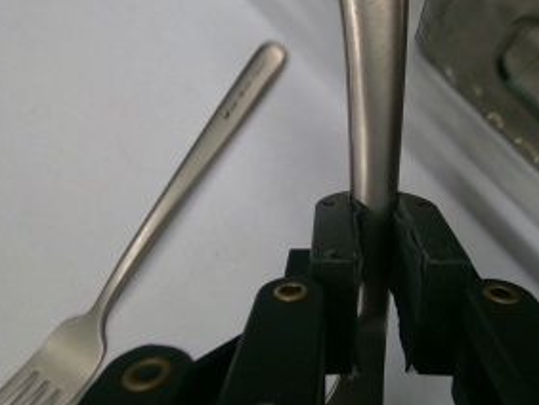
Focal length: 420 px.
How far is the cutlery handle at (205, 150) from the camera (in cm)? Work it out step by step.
Physical span ≈ 12.8 cm
Edges: (92, 312), (278, 46)
Apparent span = √((278 − 92)² + (312 − 46)²) = 325 px
Depth = focal length × physical span / apparent span = 420 × 12.8 / 325 = 16.5 cm
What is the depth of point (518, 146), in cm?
15.1
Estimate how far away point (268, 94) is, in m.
0.167
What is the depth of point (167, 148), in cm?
16.7
